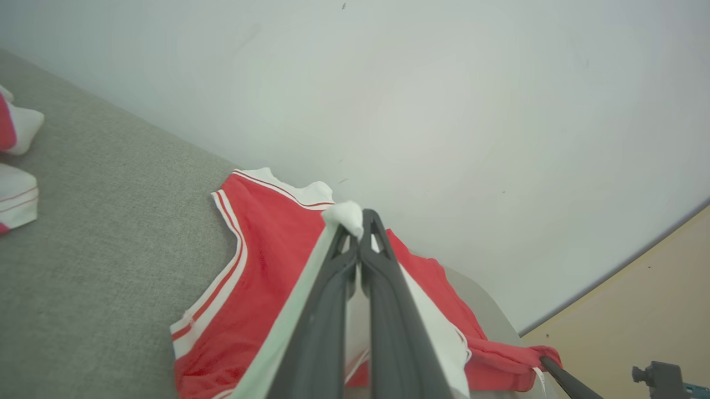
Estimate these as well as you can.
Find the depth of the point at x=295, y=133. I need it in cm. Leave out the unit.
49.3
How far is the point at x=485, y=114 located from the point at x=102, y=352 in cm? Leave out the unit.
64.3
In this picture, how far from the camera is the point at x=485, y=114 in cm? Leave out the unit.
55.2
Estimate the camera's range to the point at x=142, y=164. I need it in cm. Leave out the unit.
23.4
